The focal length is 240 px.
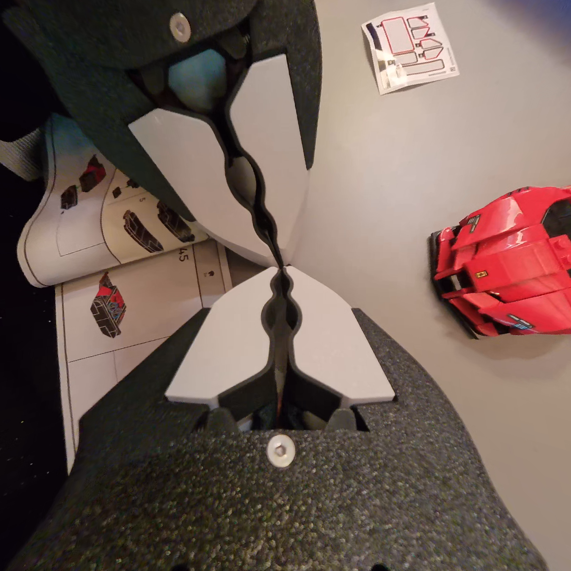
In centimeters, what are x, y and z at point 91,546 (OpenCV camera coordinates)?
(-3.1, 4.2, 3.8)

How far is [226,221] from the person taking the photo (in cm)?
11.4

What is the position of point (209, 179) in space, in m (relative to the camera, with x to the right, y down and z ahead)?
(-0.032, -0.045, 0.102)

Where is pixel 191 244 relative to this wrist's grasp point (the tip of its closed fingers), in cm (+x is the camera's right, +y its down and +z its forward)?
(-6.2, -1.9, 1.9)

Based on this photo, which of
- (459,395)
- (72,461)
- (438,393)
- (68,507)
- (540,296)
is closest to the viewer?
(68,507)

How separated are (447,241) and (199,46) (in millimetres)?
144

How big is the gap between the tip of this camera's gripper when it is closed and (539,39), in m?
0.23

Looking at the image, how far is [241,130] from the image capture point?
95 mm

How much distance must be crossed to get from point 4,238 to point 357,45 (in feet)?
0.99

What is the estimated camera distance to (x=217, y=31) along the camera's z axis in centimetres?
7.6

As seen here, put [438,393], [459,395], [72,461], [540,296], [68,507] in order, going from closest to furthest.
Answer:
[68,507], [438,393], [540,296], [459,395], [72,461]

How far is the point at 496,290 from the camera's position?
0.383ft

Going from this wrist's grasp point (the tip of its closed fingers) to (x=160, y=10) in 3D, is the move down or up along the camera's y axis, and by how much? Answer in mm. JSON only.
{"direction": "up", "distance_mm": 72}

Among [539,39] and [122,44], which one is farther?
[539,39]

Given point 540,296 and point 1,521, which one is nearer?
point 540,296

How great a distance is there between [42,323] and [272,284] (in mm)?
173

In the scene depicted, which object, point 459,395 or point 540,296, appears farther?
point 459,395

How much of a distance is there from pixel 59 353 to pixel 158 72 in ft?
0.59

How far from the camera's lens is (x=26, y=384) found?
157mm

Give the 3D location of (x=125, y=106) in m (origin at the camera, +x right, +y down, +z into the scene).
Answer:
(-0.055, -0.062, 0.082)

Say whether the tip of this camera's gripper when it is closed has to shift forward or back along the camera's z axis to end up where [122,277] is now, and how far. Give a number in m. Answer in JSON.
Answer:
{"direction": "forward", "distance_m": 0.021}

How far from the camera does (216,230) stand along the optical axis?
4.56 inches

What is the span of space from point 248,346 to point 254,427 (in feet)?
0.28

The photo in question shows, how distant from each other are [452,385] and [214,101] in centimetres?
18.4

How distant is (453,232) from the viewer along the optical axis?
0.458ft

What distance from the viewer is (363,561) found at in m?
0.04

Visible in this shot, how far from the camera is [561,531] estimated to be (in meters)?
0.11
